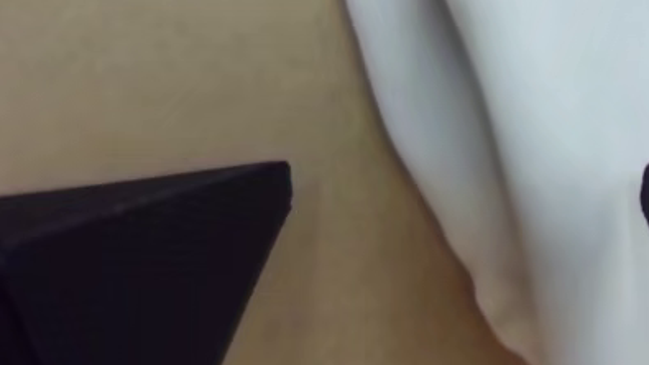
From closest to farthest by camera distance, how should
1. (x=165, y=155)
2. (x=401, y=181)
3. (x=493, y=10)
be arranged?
(x=493, y=10) < (x=165, y=155) < (x=401, y=181)

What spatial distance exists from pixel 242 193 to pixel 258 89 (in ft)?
0.152

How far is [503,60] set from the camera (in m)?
0.110

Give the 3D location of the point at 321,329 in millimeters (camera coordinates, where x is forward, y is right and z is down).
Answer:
(156, -2, 41)

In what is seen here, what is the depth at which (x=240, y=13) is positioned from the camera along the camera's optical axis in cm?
13.4

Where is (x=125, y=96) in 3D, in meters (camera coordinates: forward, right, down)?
(0.127, -0.048, -0.017)

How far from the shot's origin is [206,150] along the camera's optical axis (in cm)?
13.7

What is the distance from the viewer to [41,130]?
121 mm

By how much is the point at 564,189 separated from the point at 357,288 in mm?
67

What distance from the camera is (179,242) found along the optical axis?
81 millimetres

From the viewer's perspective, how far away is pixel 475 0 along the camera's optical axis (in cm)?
10.8

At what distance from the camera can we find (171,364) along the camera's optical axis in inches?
3.19

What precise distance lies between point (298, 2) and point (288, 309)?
0.081 meters

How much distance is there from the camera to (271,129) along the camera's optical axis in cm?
14.2

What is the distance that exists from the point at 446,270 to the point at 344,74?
67 mm

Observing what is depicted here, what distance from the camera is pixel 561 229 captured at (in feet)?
0.386

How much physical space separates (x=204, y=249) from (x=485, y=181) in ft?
0.274

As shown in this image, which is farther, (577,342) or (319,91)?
(319,91)

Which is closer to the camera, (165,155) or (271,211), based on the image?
(271,211)

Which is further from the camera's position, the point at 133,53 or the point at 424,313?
the point at 424,313

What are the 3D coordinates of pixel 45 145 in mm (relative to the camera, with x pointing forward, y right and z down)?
(122, -66, -4)

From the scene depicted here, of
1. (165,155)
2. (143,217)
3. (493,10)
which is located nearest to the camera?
(143,217)
